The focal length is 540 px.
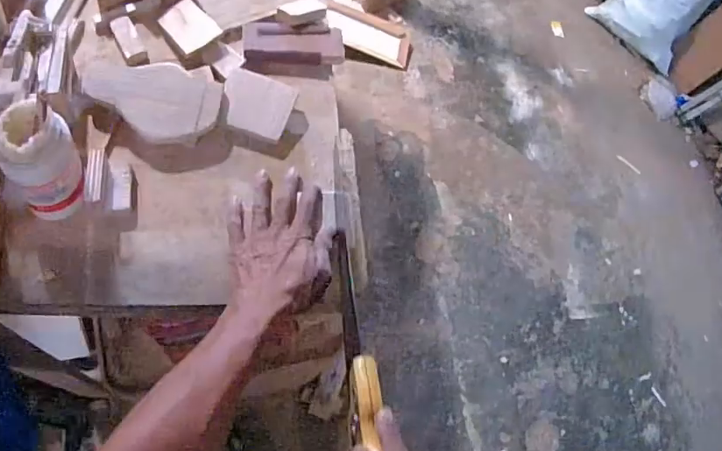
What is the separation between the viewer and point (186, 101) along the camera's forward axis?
0.566 metres

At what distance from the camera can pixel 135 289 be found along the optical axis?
0.510 m

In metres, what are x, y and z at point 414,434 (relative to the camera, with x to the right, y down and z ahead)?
(0.150, 0.588, 1.428)

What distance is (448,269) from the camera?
1648 mm

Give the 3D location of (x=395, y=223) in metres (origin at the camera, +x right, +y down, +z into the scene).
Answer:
(0.107, -0.007, 1.663)

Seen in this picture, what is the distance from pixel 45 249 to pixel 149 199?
0.429 feet

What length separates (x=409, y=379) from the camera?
57.48 inches

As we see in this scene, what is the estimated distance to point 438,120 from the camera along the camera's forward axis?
5.971ft

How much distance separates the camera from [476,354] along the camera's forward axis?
5.048ft

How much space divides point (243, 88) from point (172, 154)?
0.111m

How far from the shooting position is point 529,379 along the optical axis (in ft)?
5.034

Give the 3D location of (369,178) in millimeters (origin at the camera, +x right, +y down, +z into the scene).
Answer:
(27, -147, 1709)

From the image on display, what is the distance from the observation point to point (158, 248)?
0.537 meters

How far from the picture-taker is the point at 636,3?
198.6 cm

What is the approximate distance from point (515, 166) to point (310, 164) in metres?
1.377
